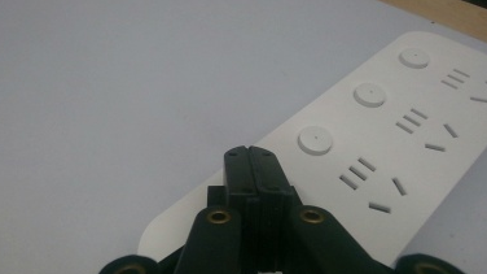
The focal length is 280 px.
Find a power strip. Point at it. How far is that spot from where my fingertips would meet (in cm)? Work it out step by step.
Where the fingertips would meet: at (238, 170), depth ≈ 11.2 cm
Power strip: at (377, 149), depth ≈ 12.3 cm
Forward = object depth - fingertip depth = 12.3 - 11.2 = 1.1 cm
Right of the fingertips ≈ 6.2 cm
Down from the fingertips ≈ -0.8 cm
Straight-line distance = √(forward² + right² + down²) = √(1.1² + 6.2² + (-0.8)²) = 6.3 cm
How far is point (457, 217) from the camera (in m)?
0.14
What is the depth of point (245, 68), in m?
0.21
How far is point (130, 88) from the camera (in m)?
0.20
